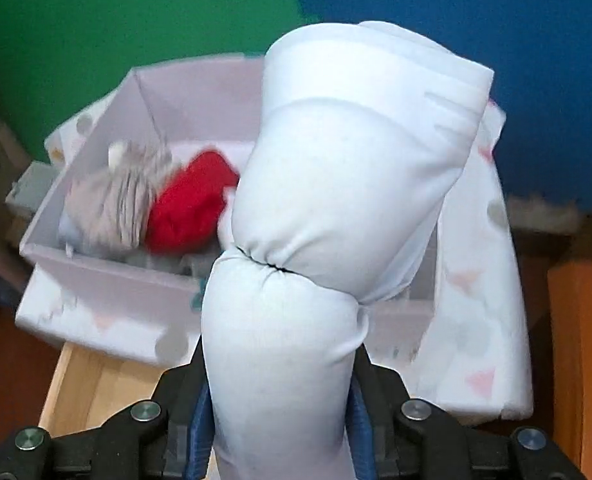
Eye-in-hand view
please estimate depth for the rolled underwear seen at <314, 261>
Use cm. A rough figure will do. Just the number. -> 8
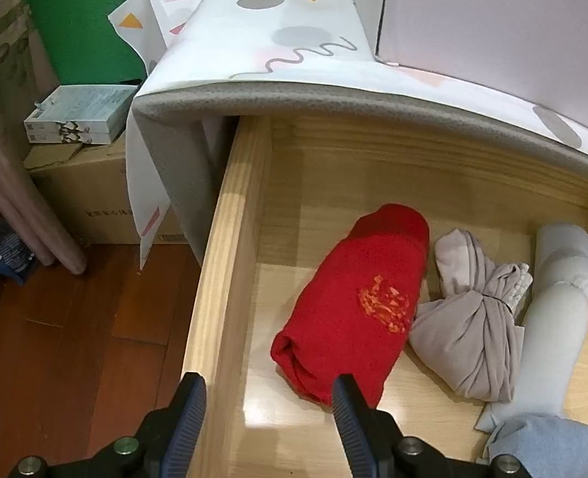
please estimate depth for the red roll seen at <350, 306>
Use cm. A rough figure will do. Just the number. -> 16
